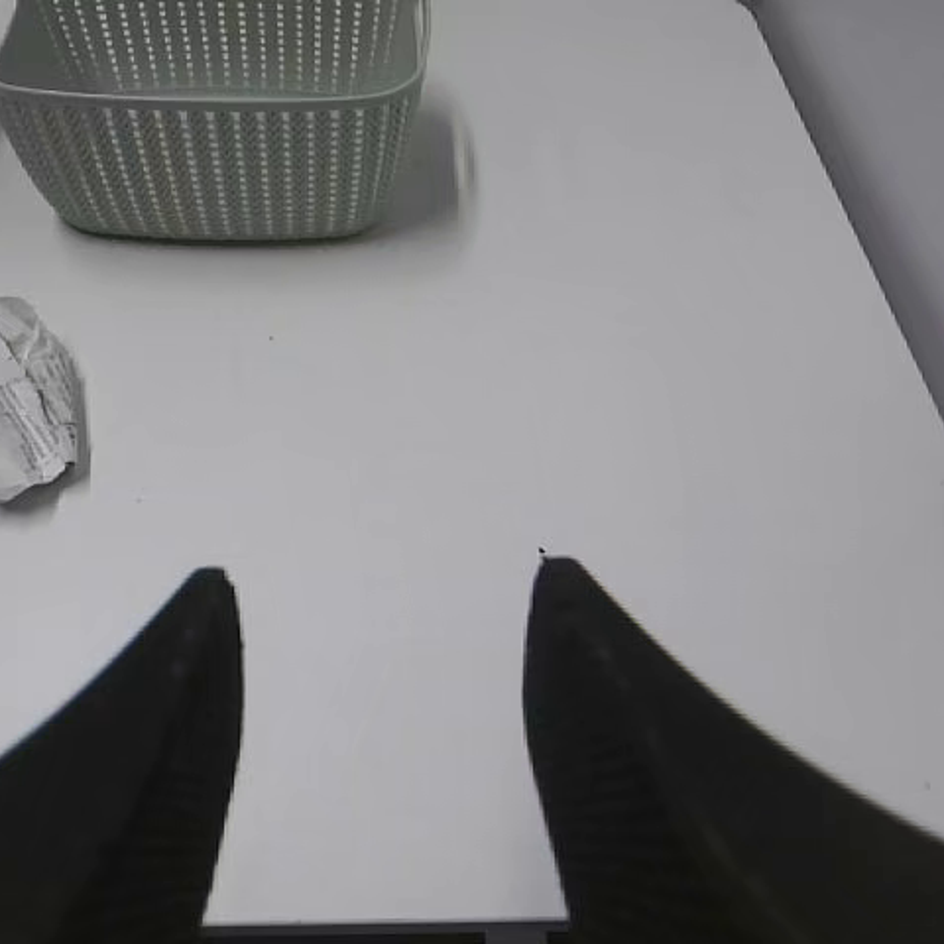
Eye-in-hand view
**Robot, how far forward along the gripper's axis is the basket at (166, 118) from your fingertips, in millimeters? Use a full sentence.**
Looking down the gripper's axis, the fingertips are behind the basket at (166, 118) by 338 millimeters.

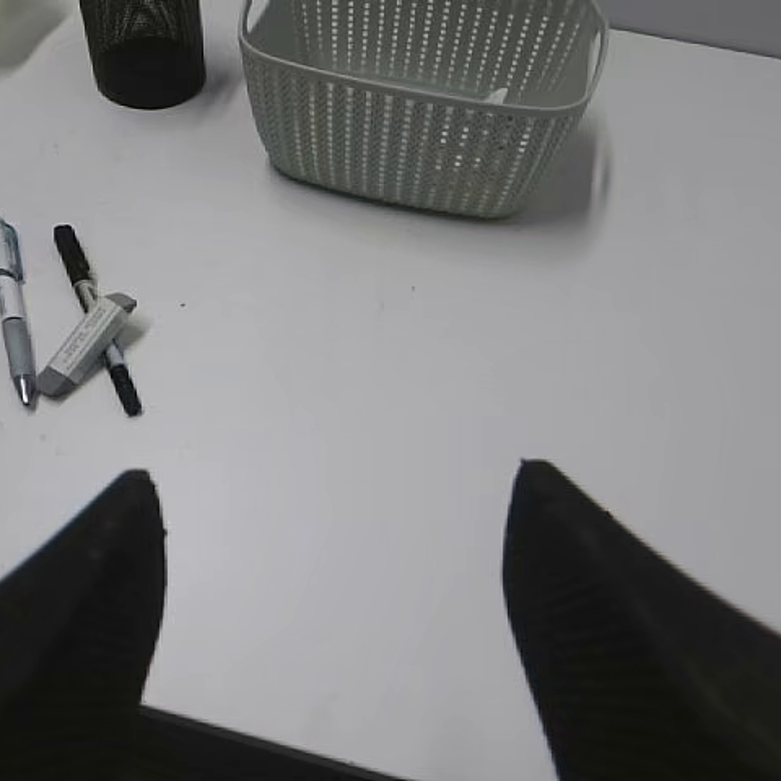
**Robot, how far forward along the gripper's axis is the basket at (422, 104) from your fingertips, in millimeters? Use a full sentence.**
Looking down the gripper's axis, the fingertips are behind the basket at (422, 104) by 338 millimeters.

